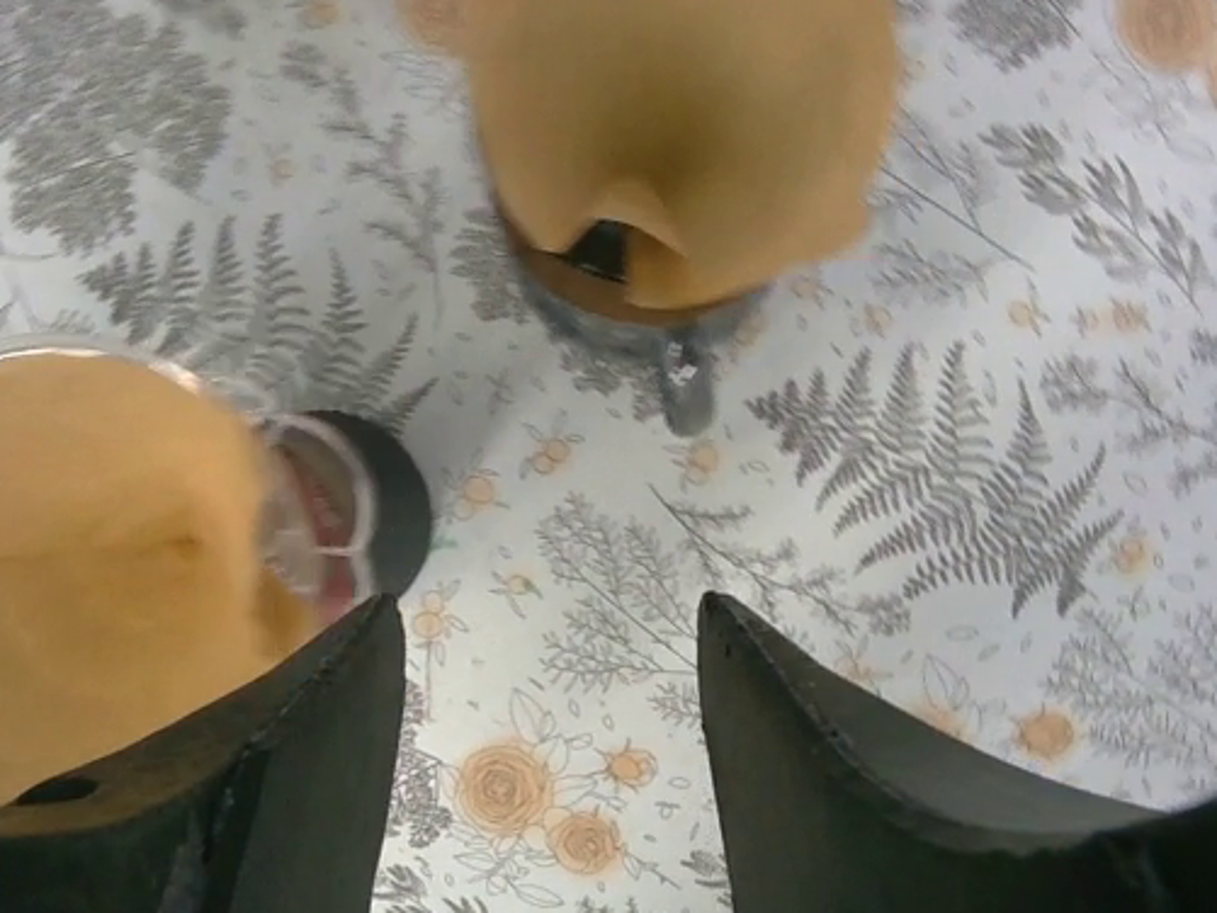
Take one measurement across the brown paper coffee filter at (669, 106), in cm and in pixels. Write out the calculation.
Real size ≈ 9.6 cm
Edges: (474, 106), (895, 106)
Size in the image = 895 − 474 = 421 px
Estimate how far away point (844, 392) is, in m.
0.389
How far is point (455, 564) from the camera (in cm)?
40.2
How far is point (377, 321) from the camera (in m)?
0.397
